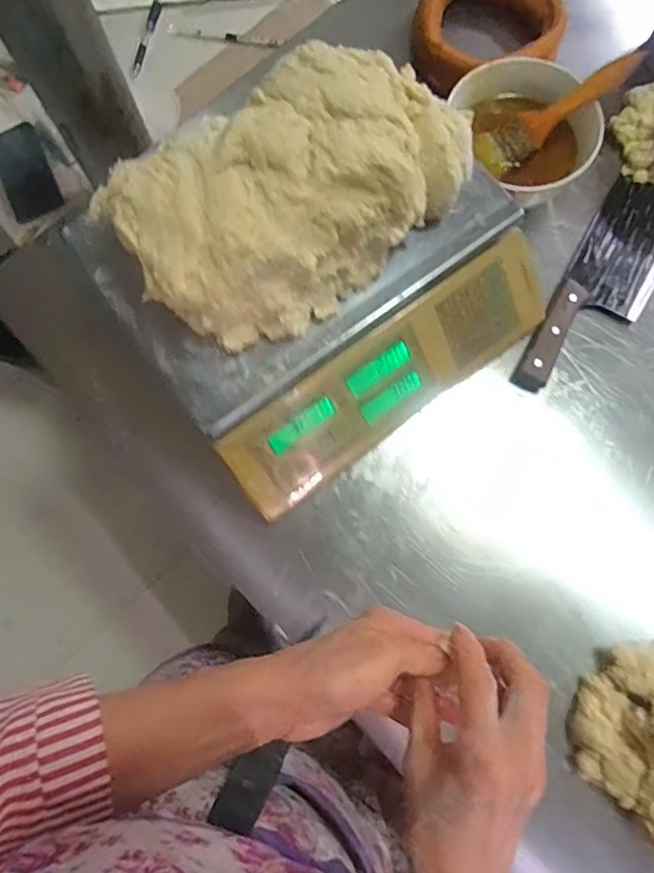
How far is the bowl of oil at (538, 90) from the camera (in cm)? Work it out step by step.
Edges: (492, 61), (571, 183)
Physical span ≈ 15.0 cm
Span in the image = √((571 − 492)² + (183 − 61)²) = 145 px
Focal length ≈ 570 px
Distance from the camera = focal length × physical span / span in the image = 570 × 15.0 / 145 = 59.0 cm
